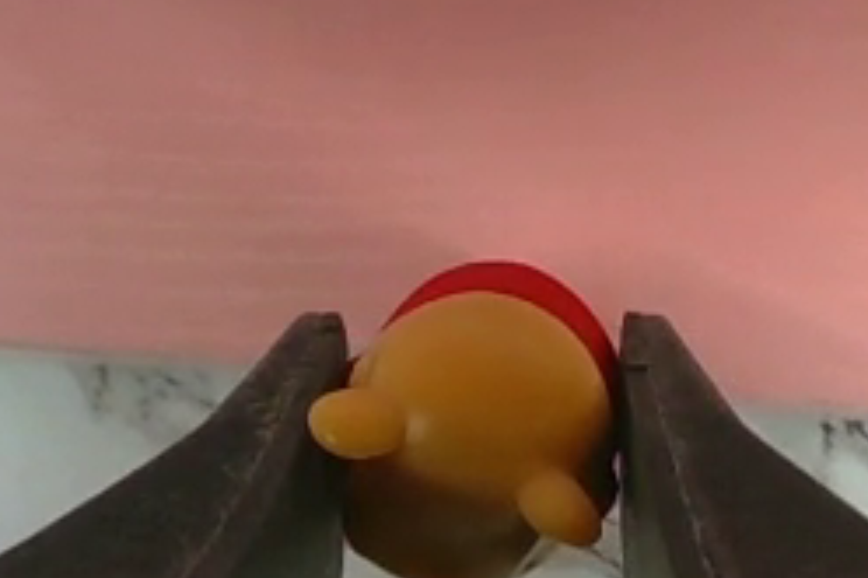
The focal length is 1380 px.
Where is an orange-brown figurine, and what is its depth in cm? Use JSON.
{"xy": [470, 422], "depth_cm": 11.8}
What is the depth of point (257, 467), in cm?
10.3
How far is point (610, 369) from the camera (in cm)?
13.2
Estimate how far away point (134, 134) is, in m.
0.181
